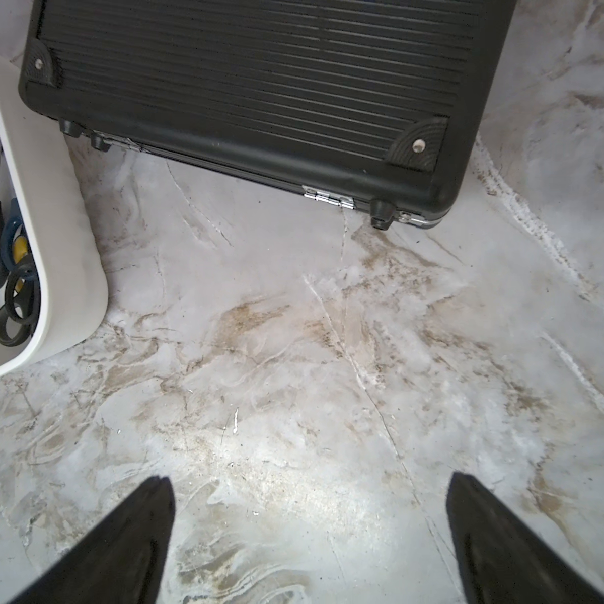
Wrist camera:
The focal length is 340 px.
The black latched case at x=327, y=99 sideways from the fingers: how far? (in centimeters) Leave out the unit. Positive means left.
-0.6
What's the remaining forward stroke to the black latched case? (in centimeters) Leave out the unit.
14.2
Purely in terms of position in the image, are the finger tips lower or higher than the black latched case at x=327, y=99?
lower
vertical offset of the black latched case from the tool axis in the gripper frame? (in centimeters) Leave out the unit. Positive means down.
-9.6
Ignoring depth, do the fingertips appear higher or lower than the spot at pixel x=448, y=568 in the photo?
higher
